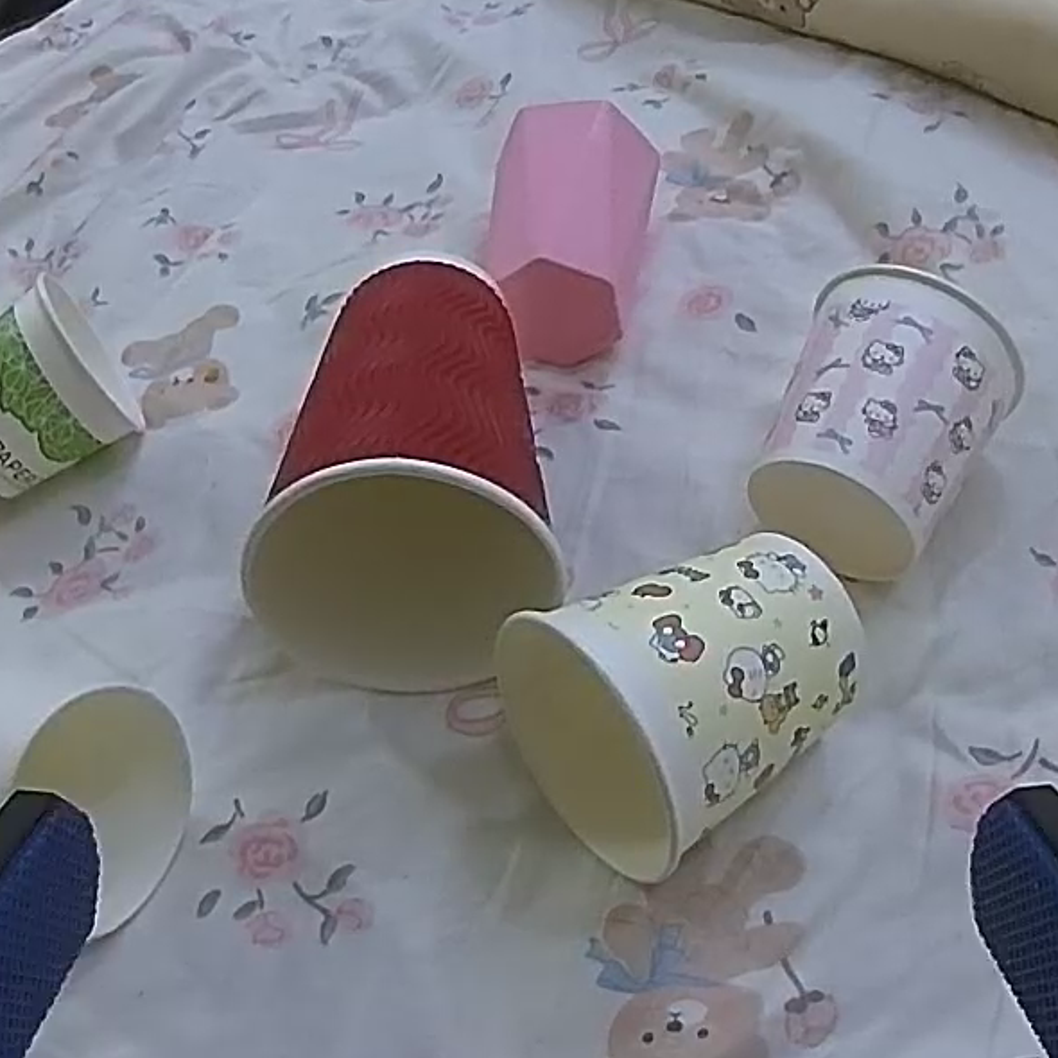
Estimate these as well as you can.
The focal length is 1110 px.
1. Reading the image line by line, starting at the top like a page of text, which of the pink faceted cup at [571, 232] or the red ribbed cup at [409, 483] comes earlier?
the pink faceted cup
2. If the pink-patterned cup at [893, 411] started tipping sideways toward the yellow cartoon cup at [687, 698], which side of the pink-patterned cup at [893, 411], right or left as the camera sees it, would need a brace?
left
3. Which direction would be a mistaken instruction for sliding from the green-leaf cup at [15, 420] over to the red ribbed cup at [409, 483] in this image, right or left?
left
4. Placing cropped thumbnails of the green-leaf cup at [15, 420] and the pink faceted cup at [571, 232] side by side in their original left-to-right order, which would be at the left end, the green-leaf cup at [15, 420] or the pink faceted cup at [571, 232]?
the green-leaf cup
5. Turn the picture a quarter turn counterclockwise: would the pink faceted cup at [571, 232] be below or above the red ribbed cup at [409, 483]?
above
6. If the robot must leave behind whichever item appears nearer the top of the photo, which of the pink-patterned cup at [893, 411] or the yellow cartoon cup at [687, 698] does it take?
the yellow cartoon cup
